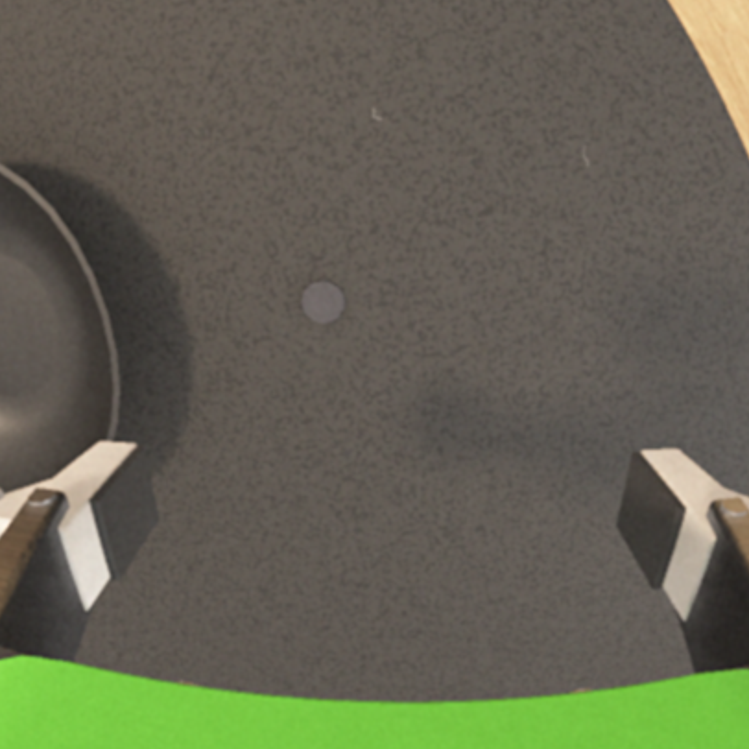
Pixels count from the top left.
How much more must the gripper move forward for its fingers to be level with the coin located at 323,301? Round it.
15 cm along the approach axis.

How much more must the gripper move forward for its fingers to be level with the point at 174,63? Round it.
15 cm along the approach axis.

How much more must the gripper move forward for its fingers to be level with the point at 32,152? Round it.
15 cm along the approach axis.

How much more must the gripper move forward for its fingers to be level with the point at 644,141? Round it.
15 cm along the approach axis.

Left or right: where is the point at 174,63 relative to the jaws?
Looks like left.

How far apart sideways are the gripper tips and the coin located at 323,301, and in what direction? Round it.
3 cm left, approximately.

